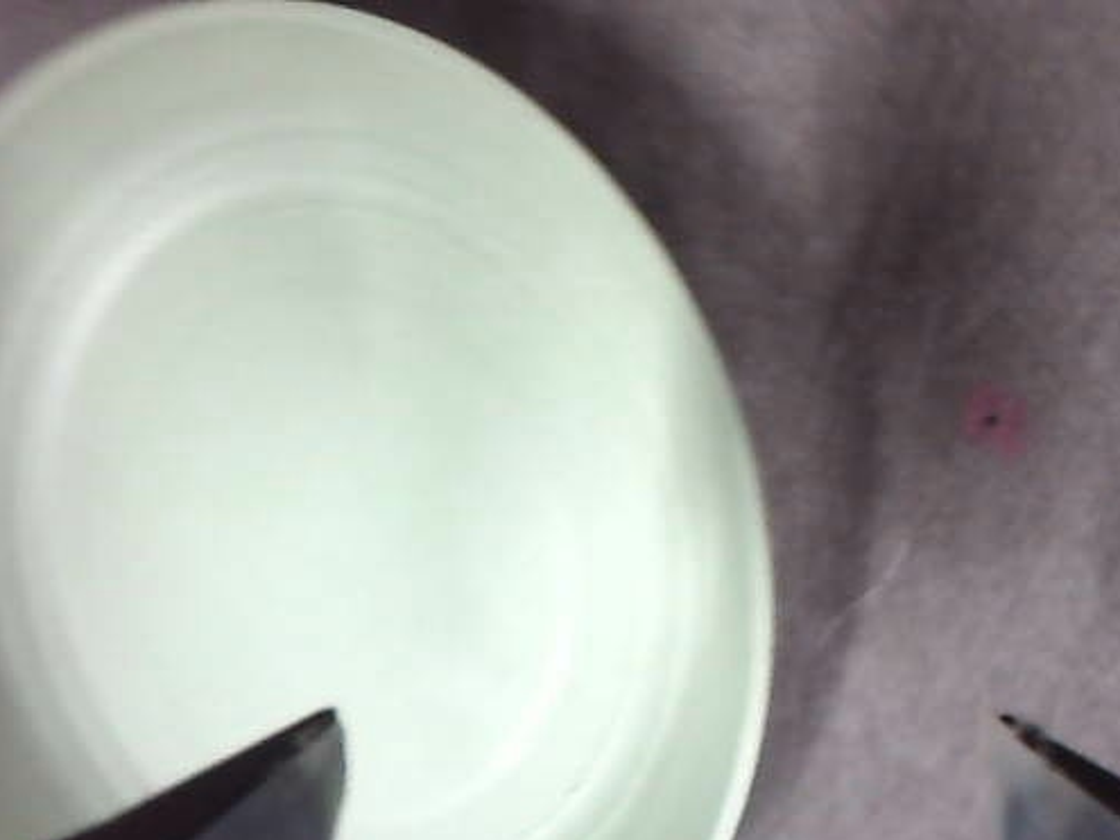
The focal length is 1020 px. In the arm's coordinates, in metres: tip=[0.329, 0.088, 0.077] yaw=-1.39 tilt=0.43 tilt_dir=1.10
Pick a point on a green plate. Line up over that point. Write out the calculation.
Green plate: pixel (329, 521)
Where the gripper would land: (809, 668)
Offset right in the image: about -0.101 m
Offset up in the image: about 0.021 m
Image right, in the arm's axes = (cos(yaw), sin(yaw)) = (cos(-1.39), sin(-1.39)) = (0.180, -0.984)
Image up, in the arm's axes = (-sin(yaw), cos(yaw)) = (0.984, 0.180)
Move = offset right * image right + offset up * image up = -0.101 * (0.180, -0.984) + 0.021 * (0.984, 0.180) = (0.002, 0.103) m
Target = tip + move = (0.329, 0.088) + (0.002, 0.103) = (0.331, 0.191) m
Distance to move = sqrt(0.002^2 + 0.103^2) = 0.103 m
Already lined up (within 0.02 m)? 0.103 >= 0.02, so no
